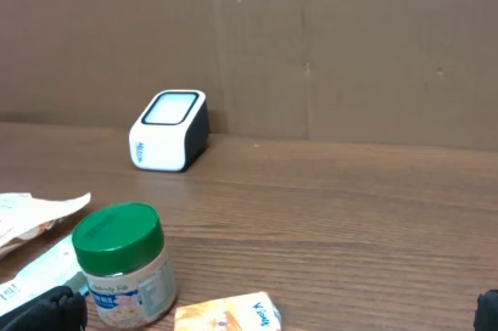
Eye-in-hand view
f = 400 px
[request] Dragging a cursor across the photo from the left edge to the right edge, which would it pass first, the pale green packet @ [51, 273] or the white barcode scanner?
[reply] the pale green packet
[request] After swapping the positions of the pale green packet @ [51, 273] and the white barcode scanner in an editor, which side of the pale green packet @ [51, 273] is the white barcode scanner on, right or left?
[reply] left
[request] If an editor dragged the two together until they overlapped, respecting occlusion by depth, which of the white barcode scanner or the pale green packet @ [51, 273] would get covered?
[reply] the white barcode scanner
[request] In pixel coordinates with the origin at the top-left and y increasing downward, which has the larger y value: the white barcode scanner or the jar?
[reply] the jar
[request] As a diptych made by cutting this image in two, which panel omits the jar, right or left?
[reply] right
